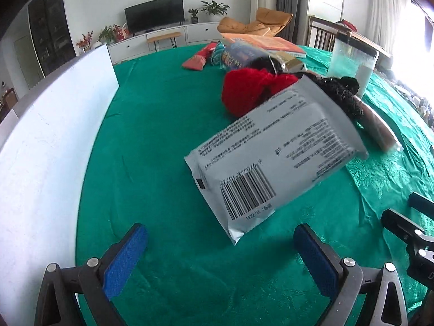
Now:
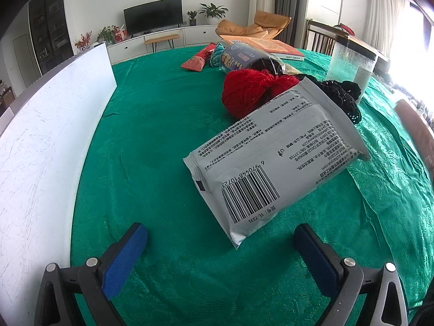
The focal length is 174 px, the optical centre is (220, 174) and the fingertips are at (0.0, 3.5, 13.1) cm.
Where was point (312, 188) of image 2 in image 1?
[308, 187]
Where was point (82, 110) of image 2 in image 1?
[86, 112]
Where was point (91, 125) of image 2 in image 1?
[95, 126]
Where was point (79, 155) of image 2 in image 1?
[83, 156]
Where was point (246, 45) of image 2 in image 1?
[246, 43]
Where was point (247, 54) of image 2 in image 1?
[246, 53]
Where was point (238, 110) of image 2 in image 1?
[237, 109]
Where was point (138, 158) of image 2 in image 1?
[140, 158]
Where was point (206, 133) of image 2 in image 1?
[206, 132]
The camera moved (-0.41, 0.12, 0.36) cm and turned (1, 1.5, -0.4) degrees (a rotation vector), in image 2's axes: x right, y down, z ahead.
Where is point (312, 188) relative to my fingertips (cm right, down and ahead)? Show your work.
Match in image 1: (308, 187)
Lens distortion: too large to triangulate
Depth ≈ 9.1 cm
Right of the camera ≈ 5.4 cm
Down from the camera ≈ 0.8 cm
Offset = (right, down, depth) - fingertips = (5.4, 0.8, 9.1) - (0.0, 3.5, 13.1) = (5.4, -2.7, -4.0) cm
Between the fingers? no
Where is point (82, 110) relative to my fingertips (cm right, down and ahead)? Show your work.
Match in image 1: (86, 112)
Lens distortion: too large to triangulate
Depth ≈ 14.5 cm
Right of the camera ≈ -16.3 cm
Down from the camera ≈ -7.5 cm
Offset = (right, down, depth) - fingertips = (-16.3, -7.5, 14.5) - (0.0, 3.5, 13.1) = (-16.3, -11.0, 1.4) cm
Between the fingers? no
